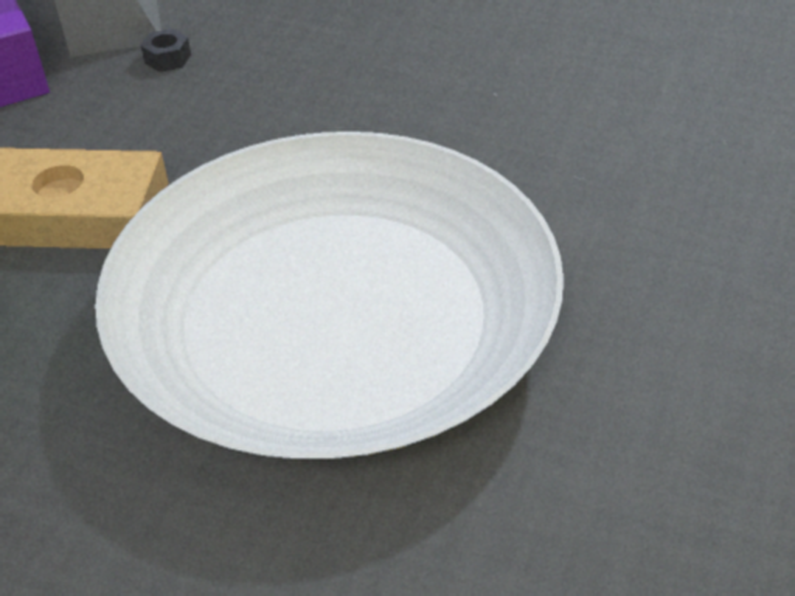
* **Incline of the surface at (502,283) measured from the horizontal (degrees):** 35
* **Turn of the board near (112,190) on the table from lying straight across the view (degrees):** 4
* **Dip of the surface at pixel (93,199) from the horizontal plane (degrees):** 0
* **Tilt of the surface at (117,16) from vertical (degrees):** 0
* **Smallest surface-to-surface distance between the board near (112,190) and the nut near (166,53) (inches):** 3
